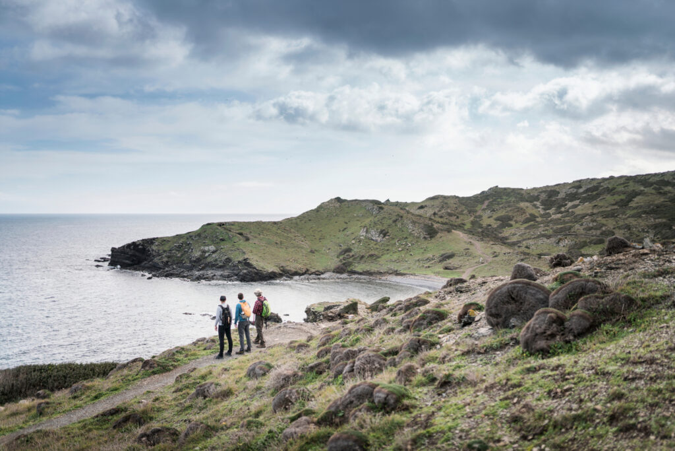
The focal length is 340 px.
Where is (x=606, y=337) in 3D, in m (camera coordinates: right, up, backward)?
(7.01, -2.92, -8.97)

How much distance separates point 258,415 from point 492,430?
8.33 metres

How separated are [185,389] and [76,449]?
19.8 ft

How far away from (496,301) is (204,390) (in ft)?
44.5

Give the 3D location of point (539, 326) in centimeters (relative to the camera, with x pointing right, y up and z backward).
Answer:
(571, -285, -973)

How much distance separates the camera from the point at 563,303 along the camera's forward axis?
11.3m

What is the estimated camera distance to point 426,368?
10609mm

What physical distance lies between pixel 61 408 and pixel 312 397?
54.4 ft

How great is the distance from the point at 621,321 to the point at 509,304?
315cm

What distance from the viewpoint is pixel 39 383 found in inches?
1061

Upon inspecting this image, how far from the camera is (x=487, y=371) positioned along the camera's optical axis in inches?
367

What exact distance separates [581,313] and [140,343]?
53014 millimetres

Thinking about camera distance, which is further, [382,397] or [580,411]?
[382,397]

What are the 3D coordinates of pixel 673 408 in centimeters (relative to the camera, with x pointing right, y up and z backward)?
(538, -292, -552)

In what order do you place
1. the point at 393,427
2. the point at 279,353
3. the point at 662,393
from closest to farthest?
the point at 662,393, the point at 393,427, the point at 279,353

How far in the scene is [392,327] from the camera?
19031 mm

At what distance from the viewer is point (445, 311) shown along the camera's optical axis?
1725 cm

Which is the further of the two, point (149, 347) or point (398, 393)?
point (149, 347)

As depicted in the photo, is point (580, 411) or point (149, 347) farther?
point (149, 347)

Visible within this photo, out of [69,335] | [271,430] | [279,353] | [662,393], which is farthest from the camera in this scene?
[69,335]

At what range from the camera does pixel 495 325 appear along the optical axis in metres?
12.4

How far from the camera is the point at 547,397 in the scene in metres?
6.98

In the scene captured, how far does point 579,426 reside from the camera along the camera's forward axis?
19.4 feet
